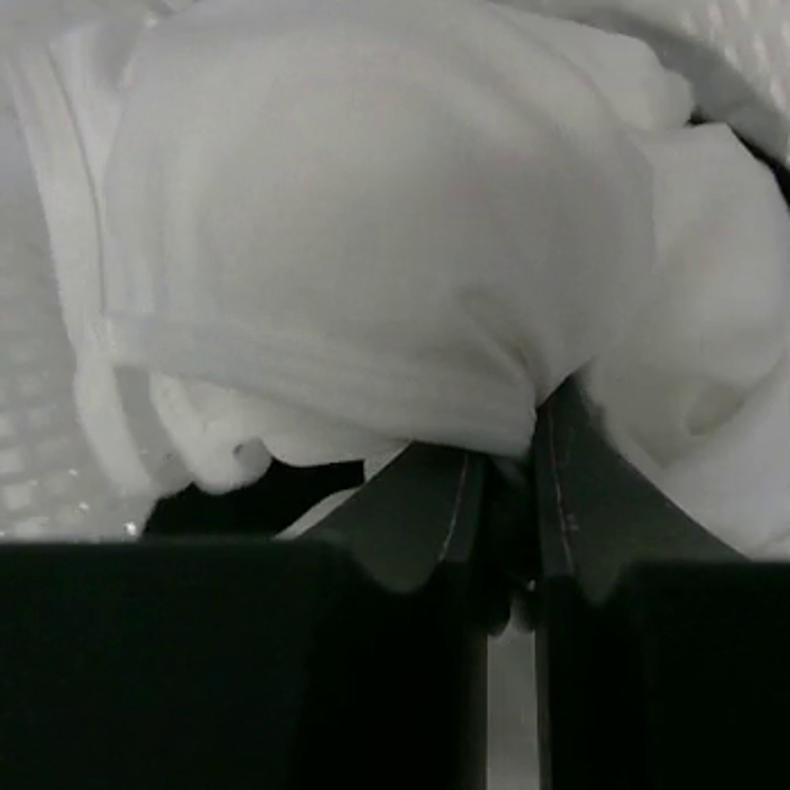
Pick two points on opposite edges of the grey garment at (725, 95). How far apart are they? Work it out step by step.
Real span ≈ 6.9 cm
Endpoints: (623, 12), (787, 146)
Span in pixels = √((787 - 623)² + (146 - 12)²) = 212 px
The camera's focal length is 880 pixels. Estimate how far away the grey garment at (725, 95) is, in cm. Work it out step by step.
Distance = focal length × real span / span in pixels = 880 × 6.9 / 212 = 28.6 cm
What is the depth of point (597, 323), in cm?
12.6
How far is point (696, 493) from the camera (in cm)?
13.9
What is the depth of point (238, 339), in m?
0.13
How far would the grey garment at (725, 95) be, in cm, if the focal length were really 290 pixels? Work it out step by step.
Distance = focal length × real span / span in pixels = 290 × 6.9 / 212 = 9.4 cm
